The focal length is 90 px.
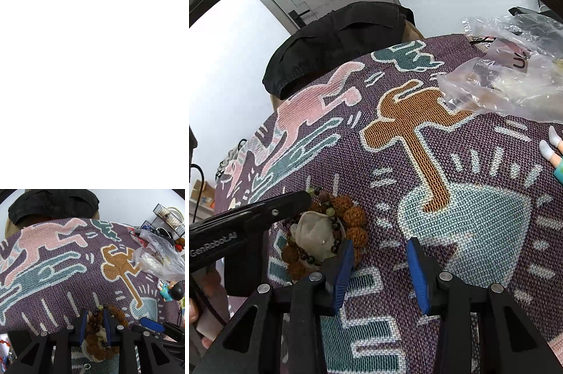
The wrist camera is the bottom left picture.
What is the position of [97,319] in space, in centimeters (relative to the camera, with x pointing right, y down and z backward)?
(0.7, 5.2, -11.3)

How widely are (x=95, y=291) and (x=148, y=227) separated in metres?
0.647

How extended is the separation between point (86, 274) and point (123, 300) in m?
0.095

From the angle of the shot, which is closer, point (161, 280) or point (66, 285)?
point (66, 285)

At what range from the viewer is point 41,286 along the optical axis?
142mm

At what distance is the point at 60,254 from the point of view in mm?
187

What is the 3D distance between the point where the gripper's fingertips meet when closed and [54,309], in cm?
6.7

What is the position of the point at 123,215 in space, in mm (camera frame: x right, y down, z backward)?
(308, -682, -660)

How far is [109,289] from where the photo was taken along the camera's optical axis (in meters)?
0.178

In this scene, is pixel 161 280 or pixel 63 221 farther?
pixel 161 280

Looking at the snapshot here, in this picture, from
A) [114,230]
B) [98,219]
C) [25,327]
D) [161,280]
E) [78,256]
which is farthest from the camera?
[98,219]

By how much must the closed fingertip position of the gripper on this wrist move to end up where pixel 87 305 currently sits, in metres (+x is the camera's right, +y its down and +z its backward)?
(-0.011, -0.002, -0.024)

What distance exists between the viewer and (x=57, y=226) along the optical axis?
0.646ft

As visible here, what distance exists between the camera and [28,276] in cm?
14.2

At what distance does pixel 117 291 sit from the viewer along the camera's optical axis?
0.600 feet

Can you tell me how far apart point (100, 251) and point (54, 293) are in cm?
15.7

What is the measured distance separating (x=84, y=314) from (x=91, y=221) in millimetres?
291

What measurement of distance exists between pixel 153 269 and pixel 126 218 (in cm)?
78.1

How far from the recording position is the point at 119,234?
0.304 meters

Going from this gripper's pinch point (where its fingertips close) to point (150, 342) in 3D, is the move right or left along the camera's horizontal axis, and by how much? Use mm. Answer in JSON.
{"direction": "right", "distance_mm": 47}

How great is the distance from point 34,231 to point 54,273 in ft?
0.468

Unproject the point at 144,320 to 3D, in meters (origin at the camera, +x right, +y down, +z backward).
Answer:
(0.111, 0.082, -0.148)

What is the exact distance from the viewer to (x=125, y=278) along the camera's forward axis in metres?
0.205

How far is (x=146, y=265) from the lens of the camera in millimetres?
206

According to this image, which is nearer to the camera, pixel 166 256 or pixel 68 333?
pixel 68 333

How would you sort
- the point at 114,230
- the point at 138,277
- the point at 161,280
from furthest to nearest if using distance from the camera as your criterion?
1. the point at 114,230
2. the point at 161,280
3. the point at 138,277

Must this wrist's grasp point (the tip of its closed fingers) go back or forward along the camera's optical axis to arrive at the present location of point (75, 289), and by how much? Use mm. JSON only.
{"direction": "forward", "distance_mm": 32}
